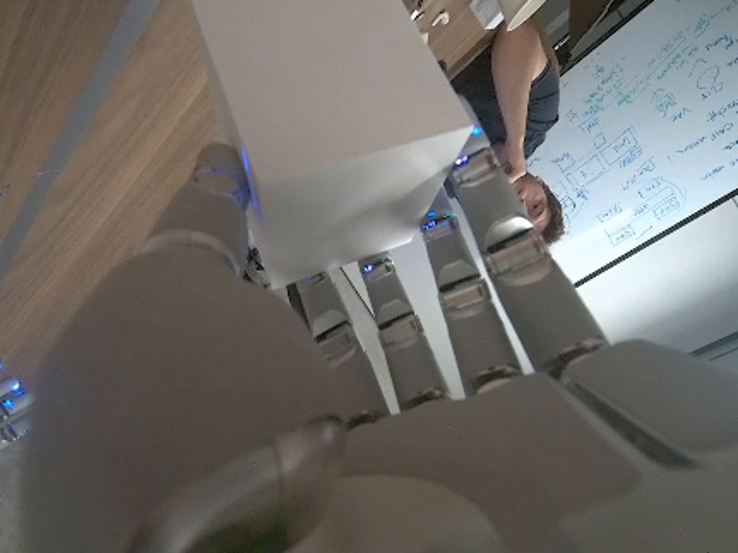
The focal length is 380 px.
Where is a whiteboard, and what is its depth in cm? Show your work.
Pixel: (699, 107)
Endpoints: (612, 34), (711, 206)
Span in the image = √((711 - 612)² + (206 - 34)²) = 198 px
Actual span ≈ 76.7 cm
Distance = focal length · actual span / span in the image = 380 · 76.7 / 198 = 147.2 cm
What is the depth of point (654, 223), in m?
1.65
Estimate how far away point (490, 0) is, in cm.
69.9
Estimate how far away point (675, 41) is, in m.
1.47
